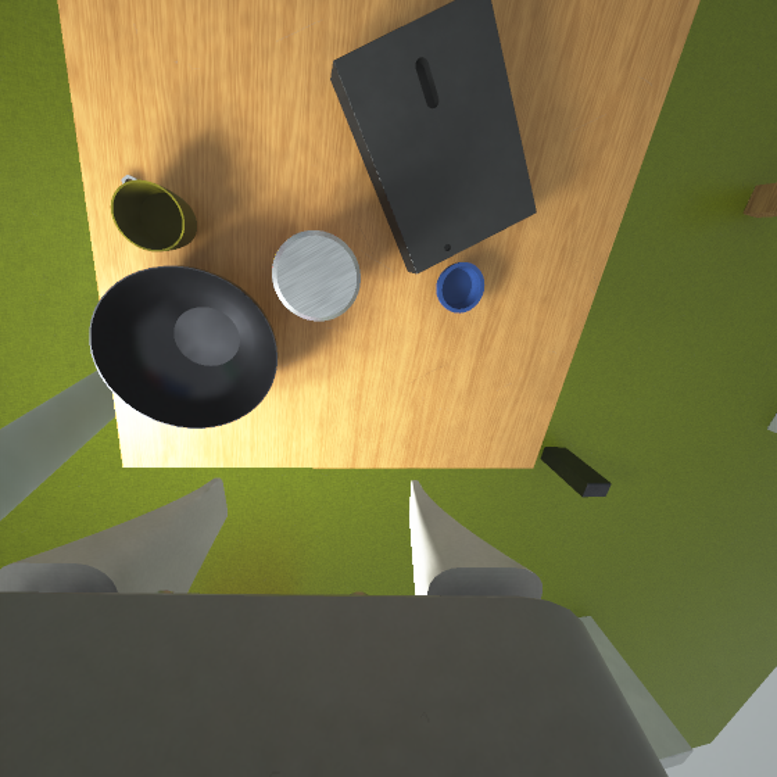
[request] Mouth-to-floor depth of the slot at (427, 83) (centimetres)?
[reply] 1
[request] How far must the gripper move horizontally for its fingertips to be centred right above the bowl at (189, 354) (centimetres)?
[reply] 12
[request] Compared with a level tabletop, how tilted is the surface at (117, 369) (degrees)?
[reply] 76
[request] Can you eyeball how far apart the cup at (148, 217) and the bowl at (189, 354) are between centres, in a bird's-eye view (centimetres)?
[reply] 12
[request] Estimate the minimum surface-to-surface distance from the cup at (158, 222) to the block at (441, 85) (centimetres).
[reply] 17
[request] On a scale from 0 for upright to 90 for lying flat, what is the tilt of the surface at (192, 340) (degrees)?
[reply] 90
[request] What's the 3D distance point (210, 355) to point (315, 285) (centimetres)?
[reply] 19
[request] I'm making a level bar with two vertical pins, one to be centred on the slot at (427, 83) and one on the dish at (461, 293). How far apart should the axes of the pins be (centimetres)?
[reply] 19
